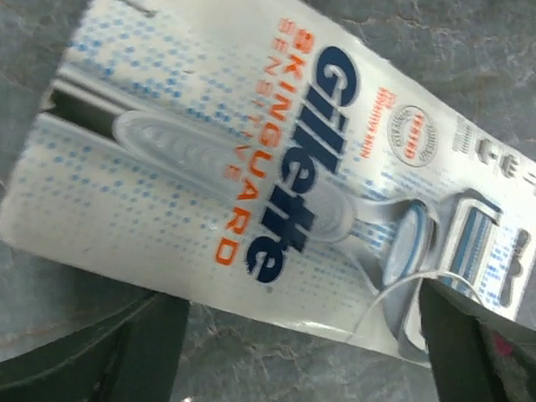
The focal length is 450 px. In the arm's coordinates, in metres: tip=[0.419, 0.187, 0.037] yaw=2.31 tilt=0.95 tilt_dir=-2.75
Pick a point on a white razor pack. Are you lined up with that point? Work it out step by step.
White razor pack: at (275, 171)
Going straight down, the gripper lands at: (301, 289)
Offset right in the picture ≈ -0.011 m
Offset up in the picture ≈ 0.038 m
Picture right, in the arm's axes = (cos(yaw), sin(yaw)) = (cos(2.31), sin(2.31)) = (-0.674, 0.739)
Picture up, in the arm's axes = (-sin(yaw), cos(yaw)) = (-0.739, -0.674)
Move = offset right × picture right + offset up × picture up = -0.011 × (-0.674, 0.739) + 0.038 × (-0.739, -0.674) = (-0.021, -0.034) m
New position = tip + move = (0.419, 0.187) + (-0.021, -0.034) = (0.398, 0.153) m
Distance to move = √((-0.021)² + (-0.034)²) = 0.040 m
Lined up (within 0.02 m)? 0.040 ≥ 0.02, so no
